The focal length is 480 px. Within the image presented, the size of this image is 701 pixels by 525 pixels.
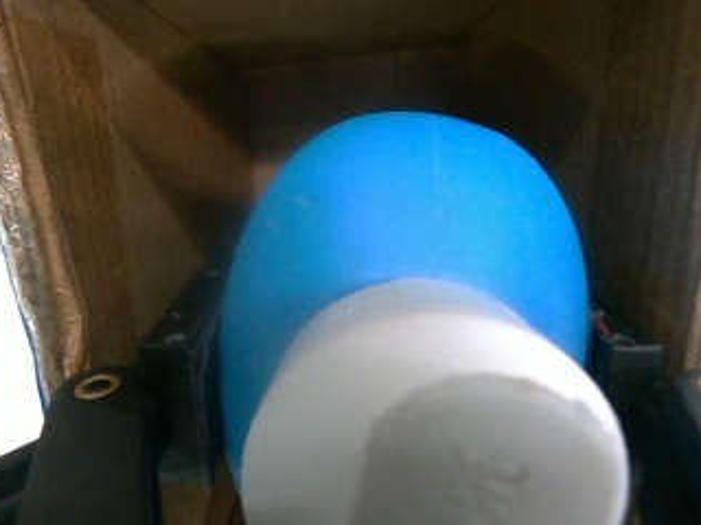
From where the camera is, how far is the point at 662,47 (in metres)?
0.087

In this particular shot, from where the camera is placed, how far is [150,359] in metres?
0.069

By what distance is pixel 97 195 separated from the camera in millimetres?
78

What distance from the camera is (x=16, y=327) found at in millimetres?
263

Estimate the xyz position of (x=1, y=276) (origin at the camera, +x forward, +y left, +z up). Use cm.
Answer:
(25.7, 19.7, -0.8)

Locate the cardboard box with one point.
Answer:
[139,165]

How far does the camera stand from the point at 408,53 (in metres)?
0.210

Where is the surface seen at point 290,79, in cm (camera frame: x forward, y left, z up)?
(21.5, 2.8, 8.3)

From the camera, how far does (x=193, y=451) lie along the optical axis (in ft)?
0.231

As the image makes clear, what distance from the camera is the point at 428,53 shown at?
21.0cm

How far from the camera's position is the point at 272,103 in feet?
0.711
